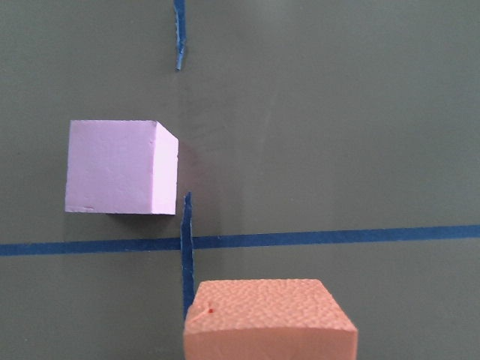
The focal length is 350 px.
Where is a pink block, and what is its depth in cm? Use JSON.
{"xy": [122, 161], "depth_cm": 23.2}
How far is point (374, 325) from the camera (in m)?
0.265
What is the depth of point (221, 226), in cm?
28.1
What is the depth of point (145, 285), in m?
0.278
